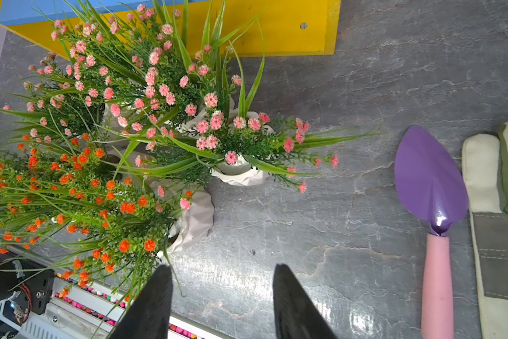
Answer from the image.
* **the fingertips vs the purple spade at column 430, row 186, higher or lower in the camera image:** lower
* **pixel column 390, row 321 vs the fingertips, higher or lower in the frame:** lower
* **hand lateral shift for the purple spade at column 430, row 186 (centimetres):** right 22
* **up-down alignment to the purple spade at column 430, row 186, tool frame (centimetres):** down 7
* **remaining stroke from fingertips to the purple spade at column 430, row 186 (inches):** 6
